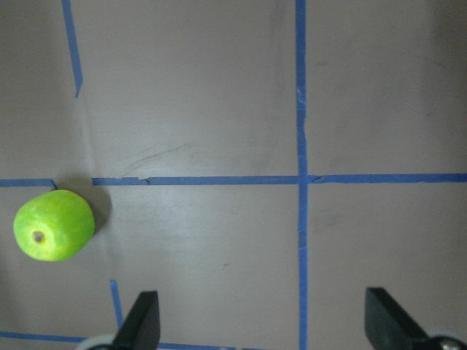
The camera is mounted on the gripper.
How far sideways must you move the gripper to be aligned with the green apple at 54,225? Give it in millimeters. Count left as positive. 204
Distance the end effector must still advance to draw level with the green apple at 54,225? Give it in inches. 8
